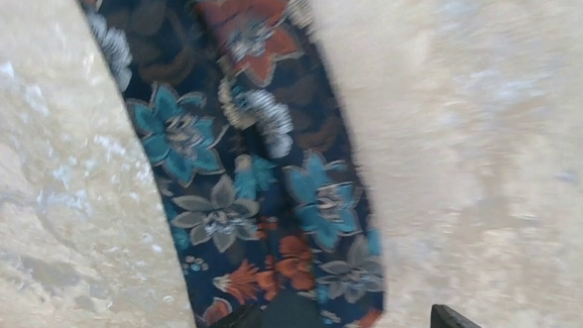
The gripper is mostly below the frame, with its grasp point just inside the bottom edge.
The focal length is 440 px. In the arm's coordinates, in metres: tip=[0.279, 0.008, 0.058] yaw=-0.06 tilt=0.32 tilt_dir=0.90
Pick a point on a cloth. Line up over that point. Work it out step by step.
Cloth: at (200, 19)
Where the gripper would land: (325, 246)
Gap right in the image ≈ -0.038 m
Gap up in the image ≈ 0.088 m
Image right, in the arm's axes = (cos(yaw), sin(yaw)) = (cos(-0.06), sin(-0.06)) = (0.998, -0.060)
Image up, in the arm's axes = (-sin(yaw), cos(yaw)) = (0.060, 0.998)
Move = gap right · image right + gap up · image up = -0.038 · (0.998, -0.060) + 0.088 · (0.060, 0.998) = (-0.033, 0.090) m
Target = tip + move = (0.279, 0.008) + (-0.033, 0.090) = (0.246, 0.098) m
Length of the move = √((-0.033)² + 0.090²) = 0.096 m
Lined up to begin with (within 0.02 m)? 0.096 ≥ 0.02, so no
